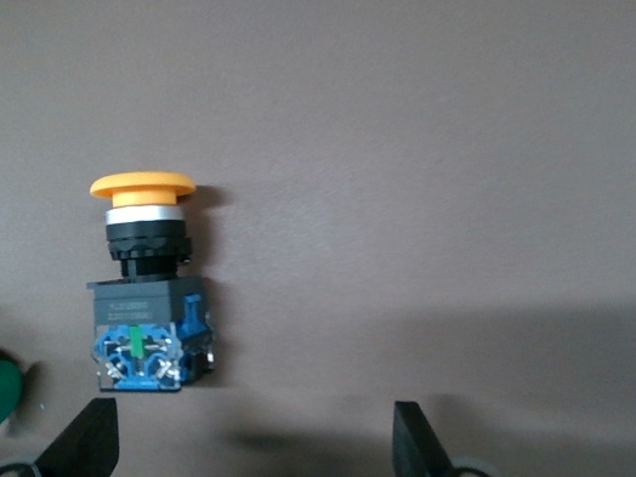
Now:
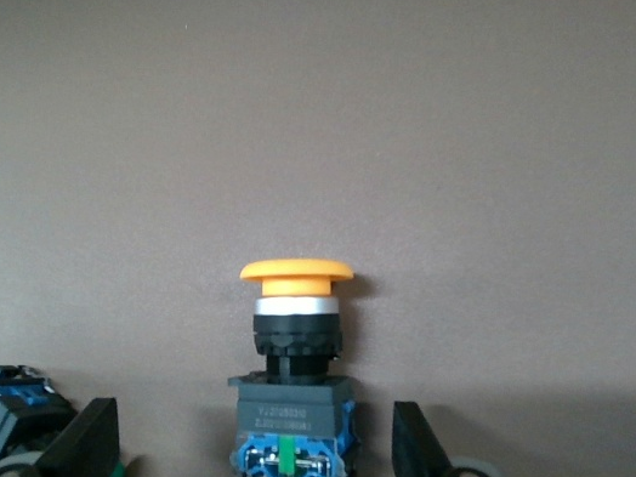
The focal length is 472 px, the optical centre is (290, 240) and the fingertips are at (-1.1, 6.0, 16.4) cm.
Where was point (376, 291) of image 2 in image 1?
[224, 201]
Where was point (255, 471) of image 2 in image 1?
[112, 357]
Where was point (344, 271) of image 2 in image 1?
[183, 181]
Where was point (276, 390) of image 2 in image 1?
[124, 288]
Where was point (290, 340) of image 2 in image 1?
[133, 244]
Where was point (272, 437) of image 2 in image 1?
[123, 328]
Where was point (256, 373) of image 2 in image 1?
[120, 278]
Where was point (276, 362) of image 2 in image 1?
[125, 265]
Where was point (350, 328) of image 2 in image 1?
[202, 235]
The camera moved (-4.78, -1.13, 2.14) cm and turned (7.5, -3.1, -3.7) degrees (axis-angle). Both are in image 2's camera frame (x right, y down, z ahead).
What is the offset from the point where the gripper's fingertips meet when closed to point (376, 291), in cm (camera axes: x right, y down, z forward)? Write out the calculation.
In image 1: (224, 201)
Lens distortion: small
Corrected for the turn = (224, 201) rotated by (-7.5, 3.1, 3.7) degrees = (251, 260)
Shift in x = 251 − 376 = -125 px
Pixels from centre = 251 − 290 = -39 px
Depth = (focal length × move right − pixels from centre × move ahead) ÷ shift = (472 × (-4.78) − (-39) × 2.14) ÷ (-125) = (-2256.16 − (-83.46)) ÷ (-125) = -2172.7 ÷ (-125) = 17.4 cm
Right of the camera = (x − centre x) × depth ÷ focal length = (376 − 290) × 17.4 ÷ 472 = 3.2 cm
Down from the camera = (y − centre y) × depth ÷ focal length = (291 − 240) × 17.4 ÷ 472 = 1.9 cm
From the fingertips = (right, down, depth) − fingertips = (3.2, 1.9, 17.4) − (-1.1, 6.0, 16.4) = (4.3, -4.1, 1.0) cm
Is that point where the fingertips would close? no
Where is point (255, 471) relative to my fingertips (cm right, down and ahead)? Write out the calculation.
In image 1: (112, 357)
Lens distortion: small
Corrected for the turn = (112, 357) rotated by (-7.5, 3.1, 3.7) degrees = (125, 411)
Shift in x = 125 − 255 = -130 px
Pixels from centre = 125 − 290 = -165 px
Depth = (focal length × move right − pixels from centre × move ahead) ÷ shift = (472 × (-4.78) − (-165) × 2.14) ÷ (-130) = (-2256.16 − (-353.1)) ÷ (-130) = -1903.06 ÷ (-130) = 14.6 cm
Right of the camera = (x − centre x) × depth ÷ focal length = (255 − 290) × 14.6 ÷ 472 = -1.1 cm
Down from the camera = (y − centre y) × depth ÷ focal length = (471 − 240) × 14.6 ÷ 472 = 7.1 cm
From the fingertips = (right, down, depth) − fingertips = (-1.1, 7.1, 14.6) − (-1.1, 6.0, 16.4) = (0.0, 1.1, -1.8) cm
Is that point where the fingertips would close? maybe
